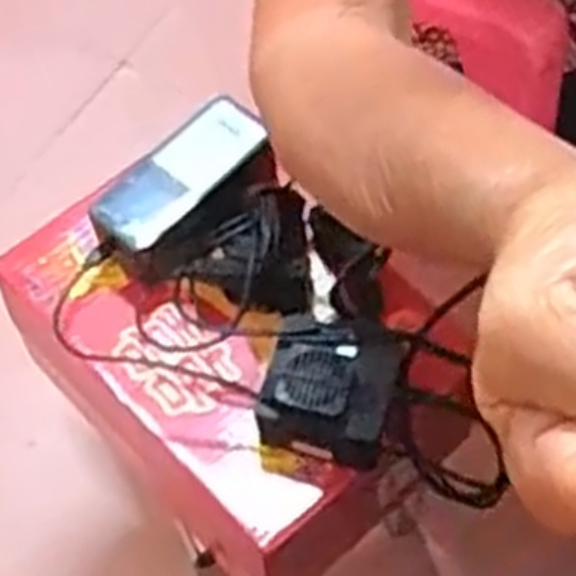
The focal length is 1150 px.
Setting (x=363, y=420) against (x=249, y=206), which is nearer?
(x=363, y=420)

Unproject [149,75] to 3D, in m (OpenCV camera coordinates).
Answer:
(-0.168, -0.257, 1.395)

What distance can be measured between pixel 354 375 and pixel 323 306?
93mm

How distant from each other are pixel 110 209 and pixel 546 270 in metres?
0.58

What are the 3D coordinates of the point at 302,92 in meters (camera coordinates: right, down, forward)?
(0.005, -0.069, 0.403)

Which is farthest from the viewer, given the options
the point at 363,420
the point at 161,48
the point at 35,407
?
the point at 161,48

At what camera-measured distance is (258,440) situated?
728 millimetres

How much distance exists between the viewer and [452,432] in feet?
2.53

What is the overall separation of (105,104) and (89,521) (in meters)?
0.53

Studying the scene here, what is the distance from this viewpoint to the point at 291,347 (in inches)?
27.44

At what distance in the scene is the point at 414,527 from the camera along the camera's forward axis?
104.8cm

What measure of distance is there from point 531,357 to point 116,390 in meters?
0.54

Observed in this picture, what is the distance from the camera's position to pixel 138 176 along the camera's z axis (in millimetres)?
784

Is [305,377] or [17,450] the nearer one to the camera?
[305,377]

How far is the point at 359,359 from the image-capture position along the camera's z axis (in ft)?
2.27

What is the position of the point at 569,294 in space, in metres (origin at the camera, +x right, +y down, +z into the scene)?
(0.056, 0.001, 0.224)

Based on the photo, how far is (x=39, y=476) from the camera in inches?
45.43

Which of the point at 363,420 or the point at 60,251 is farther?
the point at 60,251

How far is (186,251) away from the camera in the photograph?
772 millimetres

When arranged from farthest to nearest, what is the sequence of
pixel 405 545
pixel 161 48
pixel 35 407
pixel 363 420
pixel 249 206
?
1. pixel 161 48
2. pixel 35 407
3. pixel 405 545
4. pixel 249 206
5. pixel 363 420

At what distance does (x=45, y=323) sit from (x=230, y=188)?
15.5 cm

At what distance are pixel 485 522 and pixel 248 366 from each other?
0.37 metres

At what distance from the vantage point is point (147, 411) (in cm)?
73.9
